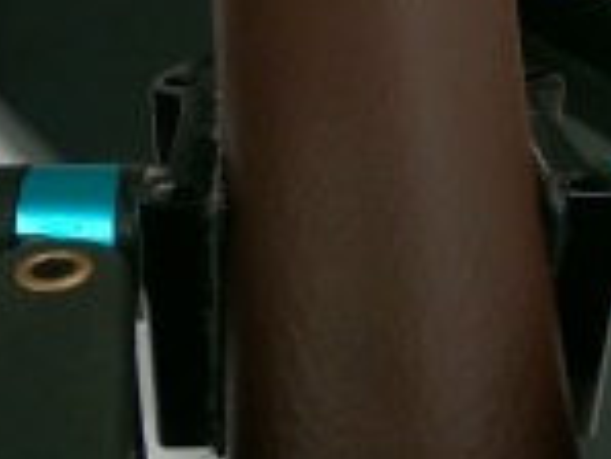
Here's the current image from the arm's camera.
What's the camera's distance to the spot at pixel [47, 391]? Use millimeters.
=> About 64 millimeters.
I need to know which of the spot at pixel [531, 18] and the spot at pixel [567, 264] is farther from the camera.
=> The spot at pixel [531, 18].
The spot at pixel [202, 161] from the spot at pixel [567, 264], distance? Use millimeters.
=> About 39 millimeters.
What's the distance between the spot at pixel [531, 18] and the spot at pixel [248, 112]? Use millimeters.
=> About 211 millimeters.
